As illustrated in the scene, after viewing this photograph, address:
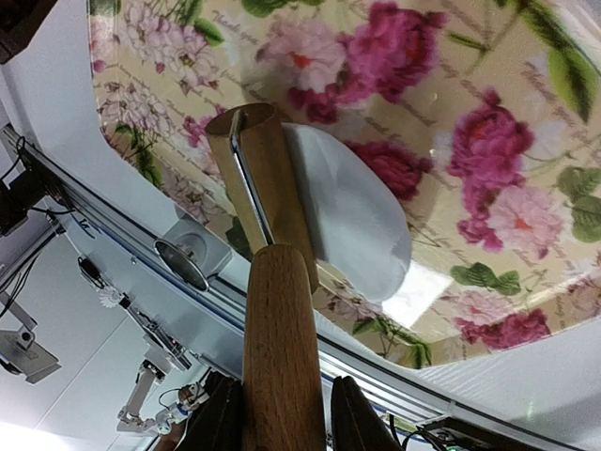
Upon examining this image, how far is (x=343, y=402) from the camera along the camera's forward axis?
0.078 meters

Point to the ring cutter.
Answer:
(188,258)

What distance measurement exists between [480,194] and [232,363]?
552 millimetres

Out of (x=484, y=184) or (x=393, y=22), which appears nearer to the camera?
(x=393, y=22)

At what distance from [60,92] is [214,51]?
23.6cm

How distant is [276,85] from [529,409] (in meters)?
0.306

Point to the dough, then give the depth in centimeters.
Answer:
(356,211), 13.4 centimeters

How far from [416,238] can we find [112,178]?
30.6cm

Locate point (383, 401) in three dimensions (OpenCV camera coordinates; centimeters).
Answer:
(9.6, 18.6, 30.1)

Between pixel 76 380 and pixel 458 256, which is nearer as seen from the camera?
pixel 458 256

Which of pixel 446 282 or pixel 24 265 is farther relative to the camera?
pixel 24 265

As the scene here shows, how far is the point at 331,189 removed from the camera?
13.3cm

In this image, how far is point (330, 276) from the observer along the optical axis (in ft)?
0.670

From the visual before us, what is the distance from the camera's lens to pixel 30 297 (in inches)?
43.85

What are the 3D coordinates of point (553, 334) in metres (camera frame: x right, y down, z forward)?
(0.126, 0.052, 0.116)

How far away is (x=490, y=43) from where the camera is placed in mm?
74

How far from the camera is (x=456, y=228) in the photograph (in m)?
0.128

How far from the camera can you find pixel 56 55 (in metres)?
0.205

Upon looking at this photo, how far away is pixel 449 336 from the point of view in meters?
0.184
